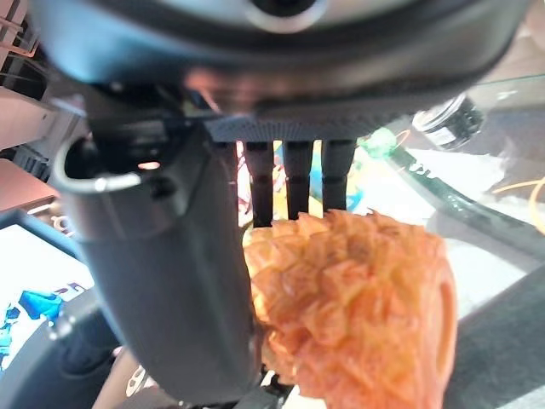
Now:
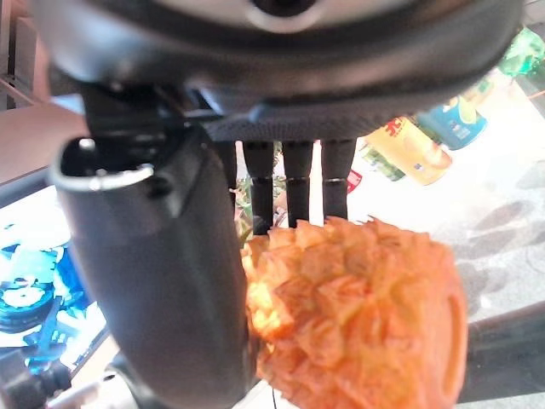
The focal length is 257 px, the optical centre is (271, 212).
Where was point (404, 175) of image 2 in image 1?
hidden
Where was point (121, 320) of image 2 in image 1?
moved
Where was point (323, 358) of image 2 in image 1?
moved
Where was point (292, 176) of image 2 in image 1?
on the gripper
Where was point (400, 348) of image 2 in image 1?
moved
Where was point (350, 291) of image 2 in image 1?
moved
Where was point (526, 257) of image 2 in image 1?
hidden
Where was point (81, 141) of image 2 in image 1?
on the gripper
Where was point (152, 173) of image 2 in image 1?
moved
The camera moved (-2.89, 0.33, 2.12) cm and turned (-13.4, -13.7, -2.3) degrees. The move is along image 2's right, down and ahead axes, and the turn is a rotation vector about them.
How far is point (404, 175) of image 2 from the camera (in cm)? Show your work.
Match in image 1: hidden, so can't triangulate
Depth by eye ≈ 49.9 cm
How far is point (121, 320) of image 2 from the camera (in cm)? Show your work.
Match in image 1: it moved, so can't triangulate
Depth by eye ≈ 6.3 cm
